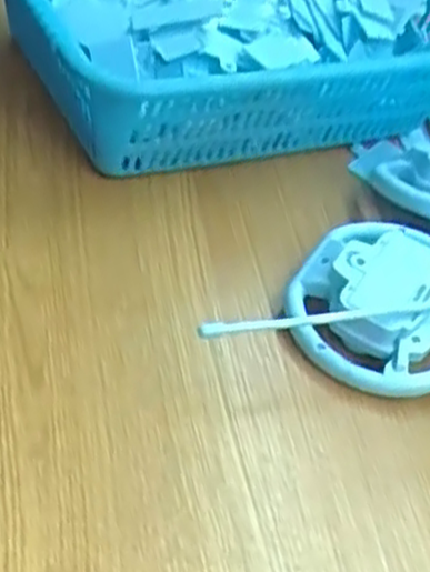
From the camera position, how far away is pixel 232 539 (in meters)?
0.346

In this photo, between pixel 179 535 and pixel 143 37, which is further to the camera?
pixel 143 37

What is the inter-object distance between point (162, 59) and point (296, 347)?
18.5 centimetres

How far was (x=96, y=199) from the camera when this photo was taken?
49.4cm

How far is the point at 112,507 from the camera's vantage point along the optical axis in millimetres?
343

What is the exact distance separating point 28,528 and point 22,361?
87 mm

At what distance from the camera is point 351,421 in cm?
41.5

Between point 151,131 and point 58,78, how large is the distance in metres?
0.096

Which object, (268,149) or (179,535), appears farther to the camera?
(268,149)

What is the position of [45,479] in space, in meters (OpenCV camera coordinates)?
(-0.071, 0.081, 0.346)

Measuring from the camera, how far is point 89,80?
1.543 feet

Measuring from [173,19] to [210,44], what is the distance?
0.107 ft

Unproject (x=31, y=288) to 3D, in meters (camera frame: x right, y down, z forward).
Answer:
(-0.094, 0.001, 0.425)

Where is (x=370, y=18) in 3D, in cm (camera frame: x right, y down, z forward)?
(10.9, -18.8, 60.4)

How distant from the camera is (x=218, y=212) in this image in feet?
1.699

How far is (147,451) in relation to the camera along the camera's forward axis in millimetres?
367

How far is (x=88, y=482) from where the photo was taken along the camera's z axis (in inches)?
13.74

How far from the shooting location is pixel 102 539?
1.085 ft

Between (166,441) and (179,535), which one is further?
(166,441)

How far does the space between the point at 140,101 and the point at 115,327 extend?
0.128 metres

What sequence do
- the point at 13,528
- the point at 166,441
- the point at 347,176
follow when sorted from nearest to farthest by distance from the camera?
the point at 13,528
the point at 166,441
the point at 347,176

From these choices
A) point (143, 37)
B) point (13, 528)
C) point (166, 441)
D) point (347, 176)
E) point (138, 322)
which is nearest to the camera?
point (13, 528)

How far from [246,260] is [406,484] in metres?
0.163
